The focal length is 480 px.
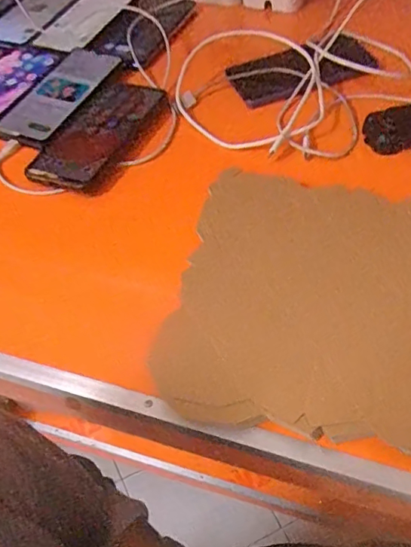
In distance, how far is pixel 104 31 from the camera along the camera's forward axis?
723mm

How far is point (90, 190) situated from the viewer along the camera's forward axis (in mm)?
529

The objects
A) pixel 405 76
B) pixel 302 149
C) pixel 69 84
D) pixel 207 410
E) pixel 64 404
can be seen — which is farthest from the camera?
pixel 69 84

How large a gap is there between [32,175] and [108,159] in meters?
0.08

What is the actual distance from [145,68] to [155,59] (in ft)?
0.05

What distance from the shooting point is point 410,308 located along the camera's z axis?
418 mm

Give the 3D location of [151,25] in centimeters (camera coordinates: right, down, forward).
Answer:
(-5.9, -28.7, 67.6)

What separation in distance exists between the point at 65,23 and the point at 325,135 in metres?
0.41

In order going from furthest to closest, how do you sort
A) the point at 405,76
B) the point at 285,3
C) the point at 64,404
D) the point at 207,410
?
the point at 285,3 > the point at 405,76 > the point at 64,404 > the point at 207,410

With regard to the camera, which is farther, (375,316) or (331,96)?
(331,96)

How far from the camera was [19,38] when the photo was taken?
2.469ft

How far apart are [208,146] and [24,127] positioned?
208 millimetres

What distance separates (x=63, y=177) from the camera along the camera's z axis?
1.728ft

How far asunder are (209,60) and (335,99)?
0.512 ft

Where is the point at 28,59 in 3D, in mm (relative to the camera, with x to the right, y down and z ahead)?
(-208, -243, 677)

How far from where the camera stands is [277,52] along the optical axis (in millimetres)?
628

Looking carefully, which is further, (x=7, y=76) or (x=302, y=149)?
(x=7, y=76)

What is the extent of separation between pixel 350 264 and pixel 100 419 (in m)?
0.26

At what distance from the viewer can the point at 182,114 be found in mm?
586

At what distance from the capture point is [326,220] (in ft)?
1.50

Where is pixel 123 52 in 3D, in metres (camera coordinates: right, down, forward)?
(-0.094, -0.254, 0.672)

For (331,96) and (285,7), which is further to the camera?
(285,7)

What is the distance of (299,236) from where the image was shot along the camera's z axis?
45.8 cm
